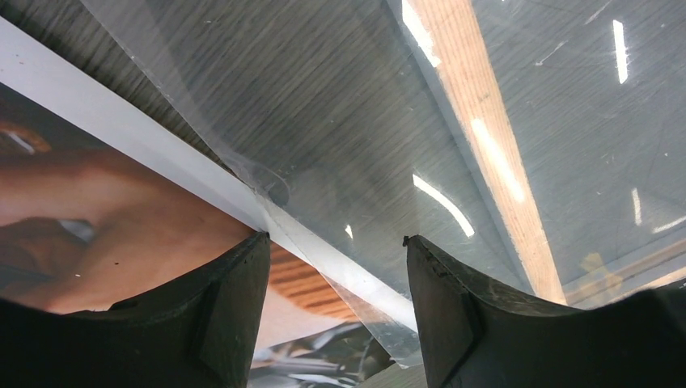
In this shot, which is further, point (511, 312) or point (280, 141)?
point (280, 141)

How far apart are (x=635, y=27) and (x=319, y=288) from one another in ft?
0.549

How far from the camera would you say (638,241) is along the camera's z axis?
22.5 cm

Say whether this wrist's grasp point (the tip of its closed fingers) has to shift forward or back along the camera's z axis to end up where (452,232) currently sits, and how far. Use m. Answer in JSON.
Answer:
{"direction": "forward", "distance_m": 0.029}

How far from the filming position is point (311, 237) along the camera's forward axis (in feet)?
0.509

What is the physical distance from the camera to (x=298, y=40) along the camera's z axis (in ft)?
0.340

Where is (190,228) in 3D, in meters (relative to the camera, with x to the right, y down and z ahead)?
(-0.059, 0.012, 0.136)

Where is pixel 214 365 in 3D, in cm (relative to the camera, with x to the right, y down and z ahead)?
(-3.1, 4.1, 8.5)

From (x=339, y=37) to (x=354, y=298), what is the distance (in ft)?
0.438

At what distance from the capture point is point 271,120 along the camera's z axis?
0.387 feet

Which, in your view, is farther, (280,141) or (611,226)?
(611,226)

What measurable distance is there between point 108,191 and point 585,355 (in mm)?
135

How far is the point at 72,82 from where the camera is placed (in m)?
0.095

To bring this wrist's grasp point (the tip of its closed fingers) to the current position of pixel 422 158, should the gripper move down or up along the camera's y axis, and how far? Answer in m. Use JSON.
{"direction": "up", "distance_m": 0.033}

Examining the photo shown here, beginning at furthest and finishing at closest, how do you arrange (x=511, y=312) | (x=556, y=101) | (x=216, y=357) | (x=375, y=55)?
(x=556, y=101)
(x=375, y=55)
(x=216, y=357)
(x=511, y=312)

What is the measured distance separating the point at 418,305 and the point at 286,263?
6.5 centimetres

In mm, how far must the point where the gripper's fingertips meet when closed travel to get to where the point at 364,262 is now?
34

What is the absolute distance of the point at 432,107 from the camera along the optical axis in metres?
0.128

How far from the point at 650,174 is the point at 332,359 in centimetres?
21.1

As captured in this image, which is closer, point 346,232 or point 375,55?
point 375,55

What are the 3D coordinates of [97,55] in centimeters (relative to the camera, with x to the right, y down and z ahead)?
(-6.7, -3.9, 9.5)

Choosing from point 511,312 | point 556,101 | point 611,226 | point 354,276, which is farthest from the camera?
point 611,226

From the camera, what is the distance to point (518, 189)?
0.538ft

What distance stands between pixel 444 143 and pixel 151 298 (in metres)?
0.113

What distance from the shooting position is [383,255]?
177 mm

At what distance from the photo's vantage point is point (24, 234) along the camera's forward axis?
0.122 meters

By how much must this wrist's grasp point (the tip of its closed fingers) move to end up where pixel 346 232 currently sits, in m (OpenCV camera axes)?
(0.004, -0.001, 0.011)
